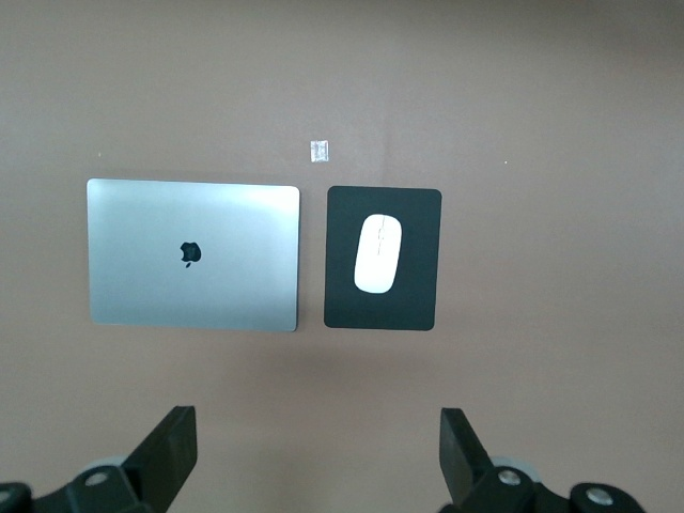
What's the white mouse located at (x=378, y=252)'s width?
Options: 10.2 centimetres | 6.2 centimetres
6.2 centimetres
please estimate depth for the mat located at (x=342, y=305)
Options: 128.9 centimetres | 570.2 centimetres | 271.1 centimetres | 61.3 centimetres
61.3 centimetres
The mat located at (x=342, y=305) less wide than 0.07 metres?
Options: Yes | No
No
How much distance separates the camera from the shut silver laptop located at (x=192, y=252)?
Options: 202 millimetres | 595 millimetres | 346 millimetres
595 millimetres
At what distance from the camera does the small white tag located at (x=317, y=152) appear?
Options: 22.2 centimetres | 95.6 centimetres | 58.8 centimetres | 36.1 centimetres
58.8 centimetres
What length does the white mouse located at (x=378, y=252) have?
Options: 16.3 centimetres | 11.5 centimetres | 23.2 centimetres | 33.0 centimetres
11.5 centimetres
